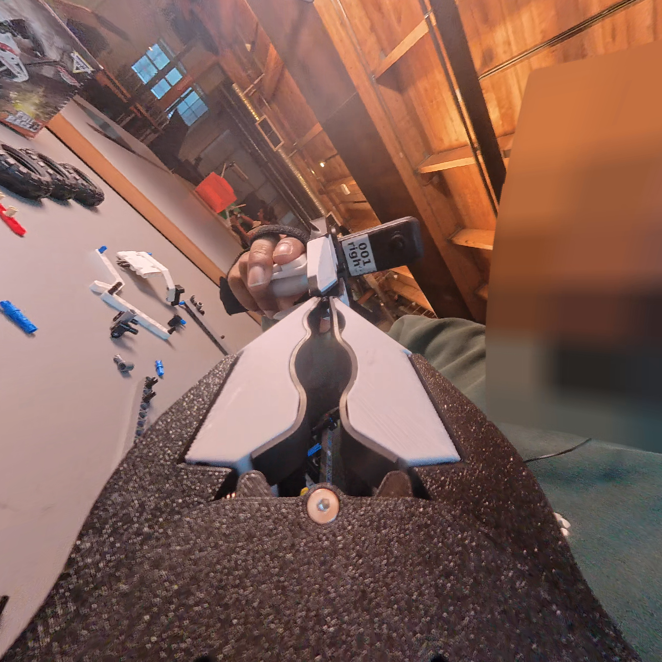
Which is the more faraway one, point <302, 37> or the grey table seen at <53, 376>? -> Point <302, 37>, I'd say.
distance camera point <410, 604>
Round it. -> 4 cm or so.
Point <224, 233> from the grey table seen at <53, 376>, distance? Round it. -> It comes to 138 cm.
Determine whether point <184, 447> is positioned at a distance of less than 3 cm from the camera. -> No
Tell me the distance between the camera and point <224, 233>. Round it. -> I'd say 140 cm.
